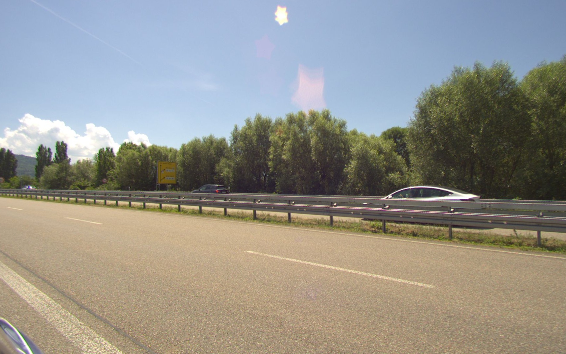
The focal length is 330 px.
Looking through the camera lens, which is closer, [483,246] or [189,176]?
[483,246]

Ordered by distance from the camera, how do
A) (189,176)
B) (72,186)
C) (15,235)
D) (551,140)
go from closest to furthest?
(15,235)
(551,140)
(189,176)
(72,186)

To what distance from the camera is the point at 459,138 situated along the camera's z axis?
25.1 m

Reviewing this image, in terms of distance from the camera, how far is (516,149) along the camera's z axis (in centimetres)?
2375

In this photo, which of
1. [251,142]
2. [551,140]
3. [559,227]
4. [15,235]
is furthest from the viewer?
[251,142]

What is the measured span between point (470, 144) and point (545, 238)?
60.8ft

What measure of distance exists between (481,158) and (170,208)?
2238cm

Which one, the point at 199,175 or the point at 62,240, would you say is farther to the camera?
the point at 199,175

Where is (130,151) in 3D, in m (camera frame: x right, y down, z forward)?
(-28.91, -4.68, 62.48)

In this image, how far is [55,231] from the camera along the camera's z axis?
35.1 feet

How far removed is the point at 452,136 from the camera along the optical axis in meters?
25.8

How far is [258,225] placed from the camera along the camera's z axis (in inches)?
474

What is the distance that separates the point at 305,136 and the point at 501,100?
1680cm

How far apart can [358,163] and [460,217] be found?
21.0m

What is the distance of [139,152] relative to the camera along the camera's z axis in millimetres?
61100

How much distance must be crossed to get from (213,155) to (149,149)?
1999cm

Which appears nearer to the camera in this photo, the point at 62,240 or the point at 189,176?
the point at 62,240

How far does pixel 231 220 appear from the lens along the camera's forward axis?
13770mm

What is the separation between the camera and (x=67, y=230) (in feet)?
35.8

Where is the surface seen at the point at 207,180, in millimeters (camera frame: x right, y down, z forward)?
(-11630, 553, 50955)

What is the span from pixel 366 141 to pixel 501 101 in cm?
1119

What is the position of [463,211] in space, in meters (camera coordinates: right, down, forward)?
(5.13, 0.96, 9.28)

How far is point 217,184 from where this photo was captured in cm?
4776
